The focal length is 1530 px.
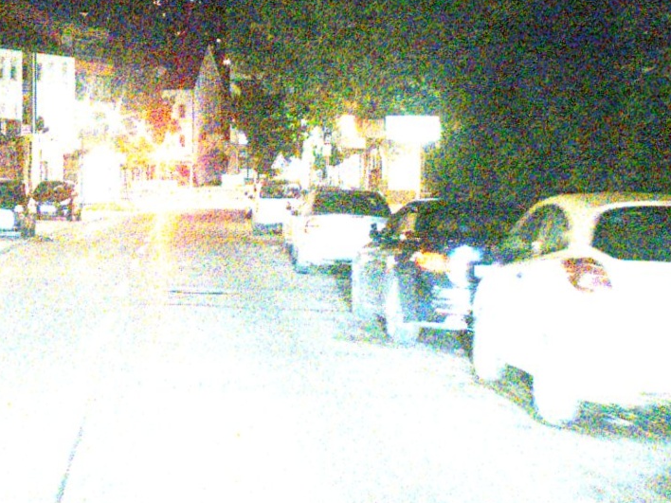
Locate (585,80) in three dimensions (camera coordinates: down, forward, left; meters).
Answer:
(-2.79, 26.63, -4.28)

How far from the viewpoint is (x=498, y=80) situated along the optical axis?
3251 centimetres

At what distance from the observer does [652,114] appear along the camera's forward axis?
69.1 feet

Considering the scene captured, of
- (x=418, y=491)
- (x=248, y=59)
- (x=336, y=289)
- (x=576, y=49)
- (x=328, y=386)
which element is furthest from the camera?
(x=248, y=59)

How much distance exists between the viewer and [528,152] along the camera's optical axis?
1149 inches

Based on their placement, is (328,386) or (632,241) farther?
(328,386)

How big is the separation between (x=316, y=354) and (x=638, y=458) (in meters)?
5.32

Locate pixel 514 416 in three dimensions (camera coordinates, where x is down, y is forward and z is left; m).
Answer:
(1.08, 10.74, -1.22)

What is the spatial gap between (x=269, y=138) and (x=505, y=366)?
6411 centimetres

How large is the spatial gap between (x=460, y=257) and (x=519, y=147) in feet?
52.2

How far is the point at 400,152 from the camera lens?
4829cm

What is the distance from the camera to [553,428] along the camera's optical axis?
1028 cm

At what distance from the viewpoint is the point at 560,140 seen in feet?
94.2

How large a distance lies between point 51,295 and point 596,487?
14345mm

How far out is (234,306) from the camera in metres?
19.6

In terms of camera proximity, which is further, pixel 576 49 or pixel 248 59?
pixel 248 59

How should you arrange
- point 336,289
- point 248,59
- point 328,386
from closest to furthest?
point 328,386 → point 336,289 → point 248,59

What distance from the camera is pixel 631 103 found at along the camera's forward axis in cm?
2137

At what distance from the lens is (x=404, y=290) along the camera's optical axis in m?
15.3

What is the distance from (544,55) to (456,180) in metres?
11.4

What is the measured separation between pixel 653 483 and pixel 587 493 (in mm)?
603

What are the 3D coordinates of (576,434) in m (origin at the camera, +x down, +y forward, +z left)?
(1.12, 10.11, -1.55)
